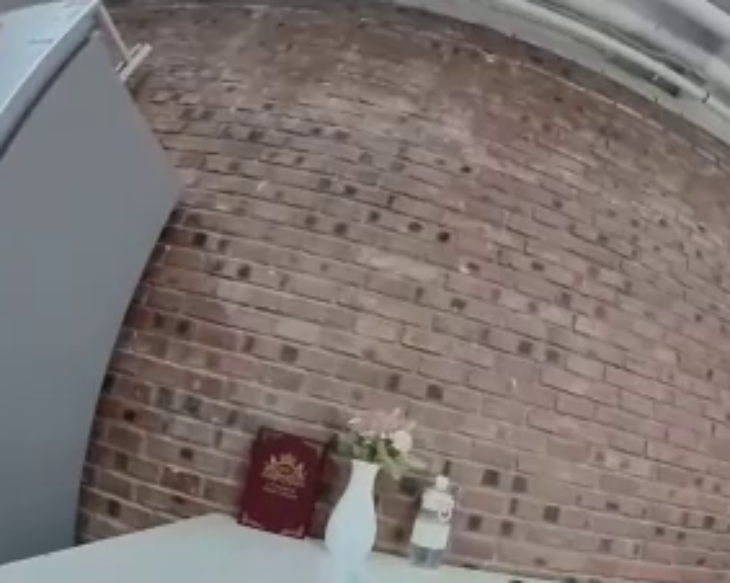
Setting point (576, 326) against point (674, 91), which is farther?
point (674, 91)

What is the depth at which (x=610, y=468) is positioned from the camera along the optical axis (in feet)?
2.626

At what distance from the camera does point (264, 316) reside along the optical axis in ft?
3.454

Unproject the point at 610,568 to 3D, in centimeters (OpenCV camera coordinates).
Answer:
(59.8, 70.2, 68.6)

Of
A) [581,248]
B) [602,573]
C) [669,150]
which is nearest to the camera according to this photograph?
[602,573]

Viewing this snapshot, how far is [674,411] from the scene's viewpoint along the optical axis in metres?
0.842

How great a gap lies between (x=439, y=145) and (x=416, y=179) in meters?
0.150

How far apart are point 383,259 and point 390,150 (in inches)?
14.35

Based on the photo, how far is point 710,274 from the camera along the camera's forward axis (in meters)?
1.019

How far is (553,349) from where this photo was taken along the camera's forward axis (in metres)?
0.950

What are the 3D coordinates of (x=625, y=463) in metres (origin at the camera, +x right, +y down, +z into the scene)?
(0.676, 0.430, 0.801)

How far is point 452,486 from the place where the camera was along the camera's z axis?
835 millimetres

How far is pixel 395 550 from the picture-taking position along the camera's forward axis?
78.7 cm

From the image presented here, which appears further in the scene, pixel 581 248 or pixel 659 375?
pixel 581 248

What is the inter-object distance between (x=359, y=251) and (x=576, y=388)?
0.682 metres

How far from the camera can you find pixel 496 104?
4.297ft

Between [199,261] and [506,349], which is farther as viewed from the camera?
[199,261]

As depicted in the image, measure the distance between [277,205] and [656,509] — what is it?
136.8 cm

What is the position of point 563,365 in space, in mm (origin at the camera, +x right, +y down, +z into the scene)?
(513, 173, 931)

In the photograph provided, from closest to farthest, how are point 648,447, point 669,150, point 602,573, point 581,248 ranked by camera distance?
point 602,573
point 648,447
point 581,248
point 669,150

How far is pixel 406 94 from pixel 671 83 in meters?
1.095

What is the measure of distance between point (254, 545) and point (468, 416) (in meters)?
0.559

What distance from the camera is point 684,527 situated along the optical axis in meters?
0.693
